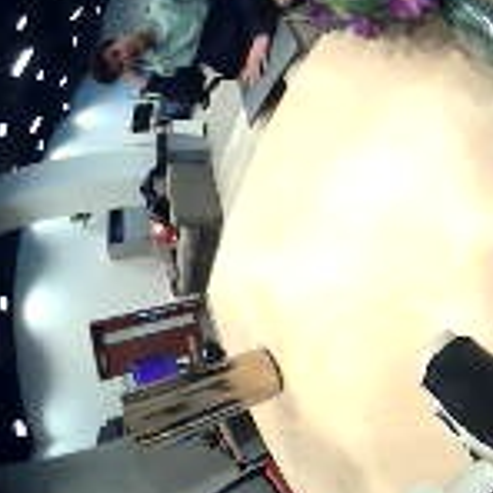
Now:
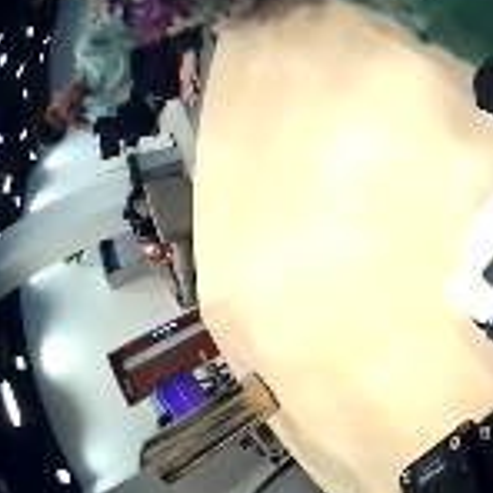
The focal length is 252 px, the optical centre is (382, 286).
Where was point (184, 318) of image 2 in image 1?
[175, 306]
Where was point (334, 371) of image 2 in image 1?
[391, 320]
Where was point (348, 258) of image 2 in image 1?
[452, 190]
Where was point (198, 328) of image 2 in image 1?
[185, 320]
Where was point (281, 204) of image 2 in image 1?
[384, 147]
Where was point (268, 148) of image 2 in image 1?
[382, 100]
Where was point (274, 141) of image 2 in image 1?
[392, 95]
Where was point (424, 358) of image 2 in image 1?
out of view
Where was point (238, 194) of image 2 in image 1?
[325, 143]
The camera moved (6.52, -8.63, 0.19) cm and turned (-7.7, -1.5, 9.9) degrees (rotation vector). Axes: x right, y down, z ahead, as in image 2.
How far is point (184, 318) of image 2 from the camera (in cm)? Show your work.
In image 1: (175, 306)
Lens distortion: too large to triangulate
Depth by eye ~ 345.2 cm
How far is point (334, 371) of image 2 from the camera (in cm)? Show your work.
In image 1: (391, 320)
Lens distortion: small
With the camera's turn undone = (391, 320) rotated by (7.7, 1.5, -9.9) degrees = (400, 284)
Disparity in y = 284 - 371 = -87 px
Pixels from centre = 284 - 286 = -2 px
Depth = (focal length * move down - pixels from centre * move ahead) / disparity = (252 * (-8.63) - (-2) * 0.19) / (-87) = (-2174.76 - (-0.38)) / (-87) = -2174.38 / (-87) = 25.0 cm
